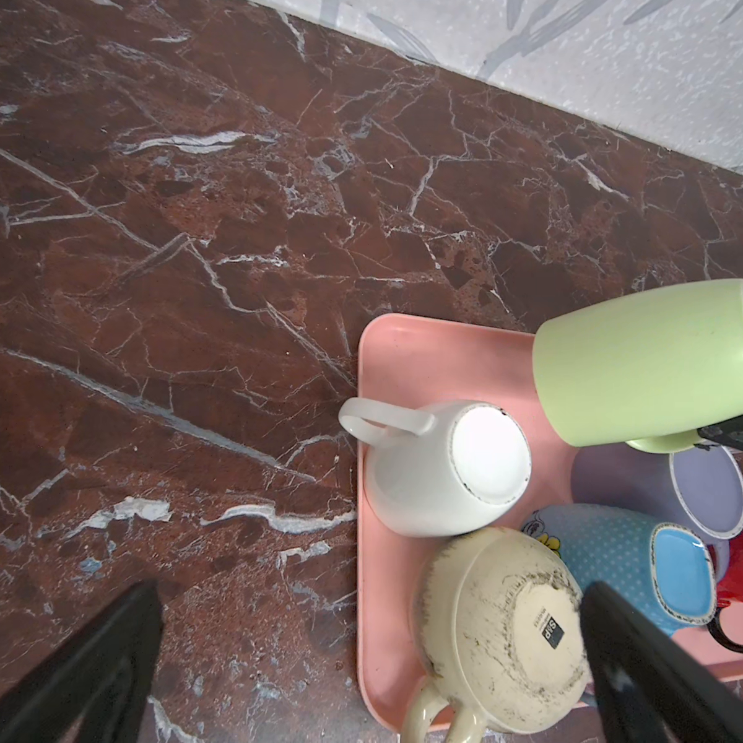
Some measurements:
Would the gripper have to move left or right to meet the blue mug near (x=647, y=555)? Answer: Right
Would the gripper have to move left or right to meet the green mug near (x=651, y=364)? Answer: Right
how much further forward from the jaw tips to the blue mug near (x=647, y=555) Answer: 11 cm
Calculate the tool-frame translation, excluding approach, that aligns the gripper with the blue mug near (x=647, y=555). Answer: Right by 16 cm, down by 11 cm
